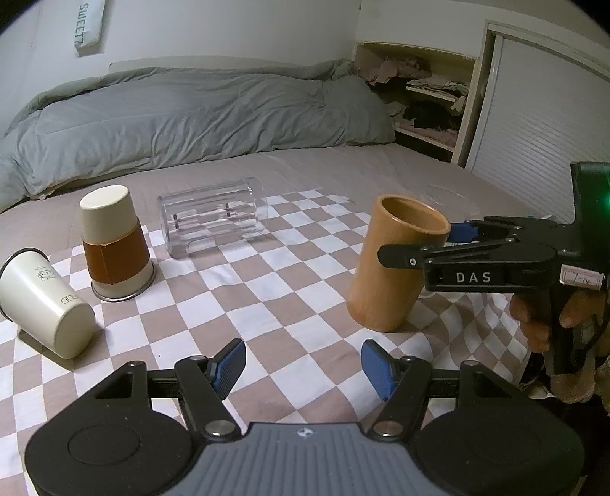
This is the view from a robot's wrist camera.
Depth check: is pixel 102,114 in front of pixel 431,256 from the camera's point of view? (Y/N)
N
what is distance of pixel 507,388 to the camera
6.8 centimetres
closer one? pixel 140,394 / pixel 545,334
pixel 140,394
What's the extra depth of pixel 501,88 beyond pixel 138,194?
23.9 centimetres
how far is pixel 140,394 from pixel 501,88 in real life
157.6 centimetres
Tell me how far it is between pixel 507,388 and pixel 431,256.
11.0 centimetres
